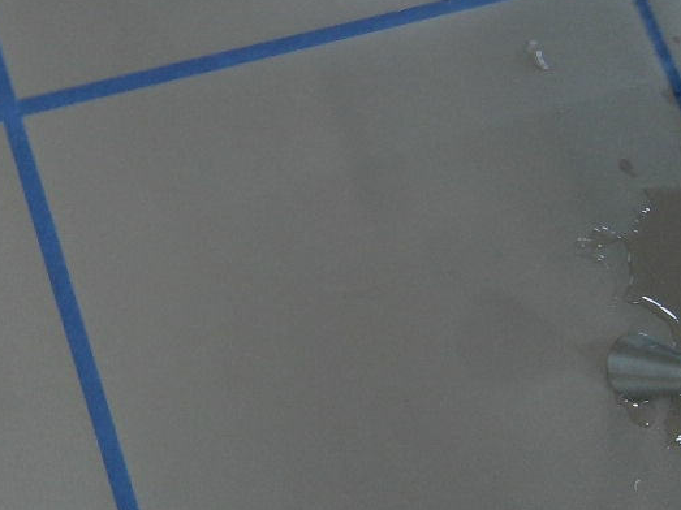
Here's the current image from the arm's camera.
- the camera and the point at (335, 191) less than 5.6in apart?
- no
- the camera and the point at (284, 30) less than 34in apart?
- yes
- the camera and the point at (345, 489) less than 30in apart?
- yes
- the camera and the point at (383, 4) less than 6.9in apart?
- no
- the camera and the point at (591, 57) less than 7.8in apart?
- no
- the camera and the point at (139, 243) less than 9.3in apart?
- no
